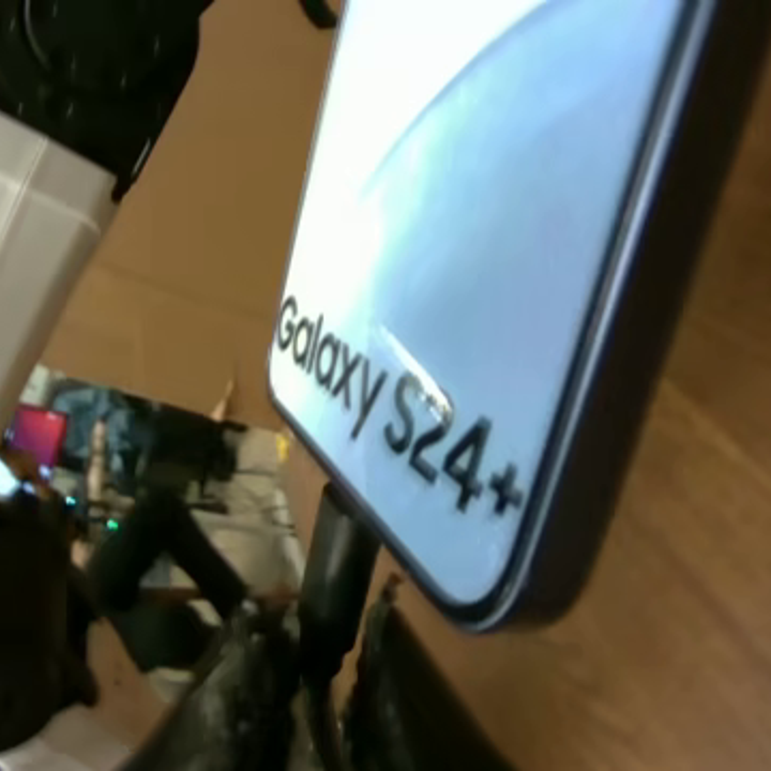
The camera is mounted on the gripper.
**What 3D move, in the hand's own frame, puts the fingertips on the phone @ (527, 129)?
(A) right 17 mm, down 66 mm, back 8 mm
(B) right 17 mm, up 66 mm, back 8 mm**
(B) right 17 mm, up 66 mm, back 8 mm

